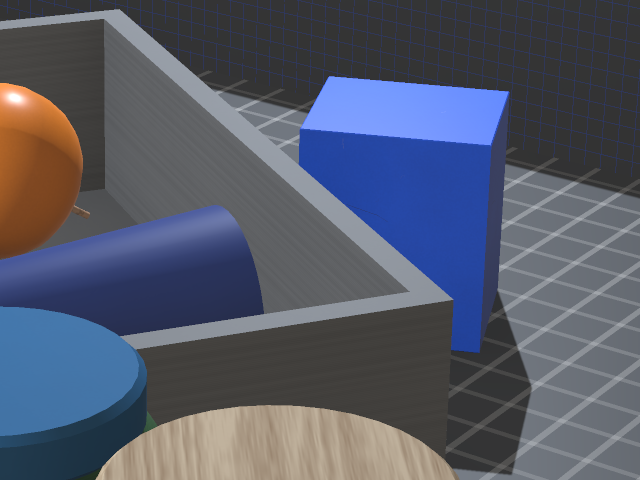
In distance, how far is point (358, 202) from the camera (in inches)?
34.50

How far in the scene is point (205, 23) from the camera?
4.299 feet

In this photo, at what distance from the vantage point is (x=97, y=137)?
3.304ft

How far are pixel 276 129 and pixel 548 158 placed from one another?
0.392 ft

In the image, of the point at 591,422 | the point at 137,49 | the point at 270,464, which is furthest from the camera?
the point at 137,49

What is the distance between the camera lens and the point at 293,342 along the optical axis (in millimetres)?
732

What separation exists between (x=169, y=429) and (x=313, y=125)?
0.326m

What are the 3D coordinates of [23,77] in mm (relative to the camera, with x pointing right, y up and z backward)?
(-116, 64, -985)

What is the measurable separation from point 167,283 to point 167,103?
15.0 cm

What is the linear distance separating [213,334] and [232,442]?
0.169 metres

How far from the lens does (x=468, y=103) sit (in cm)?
89.8

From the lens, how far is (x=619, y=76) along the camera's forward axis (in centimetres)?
118.0

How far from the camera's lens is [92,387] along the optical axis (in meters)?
0.601

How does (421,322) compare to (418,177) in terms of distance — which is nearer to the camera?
(421,322)

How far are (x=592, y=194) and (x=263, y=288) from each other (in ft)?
0.710

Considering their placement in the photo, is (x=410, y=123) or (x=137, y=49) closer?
(x=410, y=123)

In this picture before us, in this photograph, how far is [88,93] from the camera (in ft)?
3.275

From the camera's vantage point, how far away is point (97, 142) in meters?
1.008

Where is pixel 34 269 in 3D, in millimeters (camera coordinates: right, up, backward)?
(-90, -9, -795)

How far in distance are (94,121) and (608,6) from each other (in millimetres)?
287

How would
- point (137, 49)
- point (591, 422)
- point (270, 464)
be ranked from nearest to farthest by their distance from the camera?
point (270, 464), point (591, 422), point (137, 49)

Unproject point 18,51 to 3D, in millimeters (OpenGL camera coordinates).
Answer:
(-117, 73, -980)
